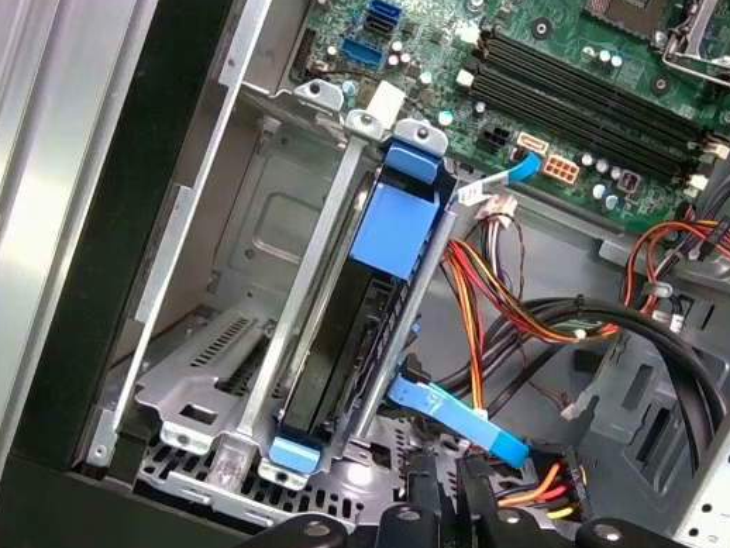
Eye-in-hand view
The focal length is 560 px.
I want to know how far the disk located at 344,350 is from the camera.
A) 0.193 metres
B) 0.422 metres
Answer:
A)
Along the viewing direction, how far away is the point at 278,347?
A) 0.083 metres
B) 0.192 metres
C) 0.126 metres
Answer:
B)
Does the point at 629,495 appear closer to the camera than the point at 148,148 in this picture?
A) Yes
B) No
Answer:
B)
Does the point at 626,364 lie beyond 0.15 metres of the camera?
A) Yes
B) No
Answer:
A)
Where along the depth axis is the point at 672,250, counting from the camera?
A) 0.310 metres
B) 0.792 metres
C) 0.496 metres
D) 1.266 metres
Answer:
A)
the point at 381,23 further than 0.63 metres from cam
A) Yes
B) No
Answer:
B)
distance from camera to the point at 718,41?
A) 0.144 metres
B) 0.628 metres
C) 0.301 metres
D) 1.311 metres
Answer:
C)
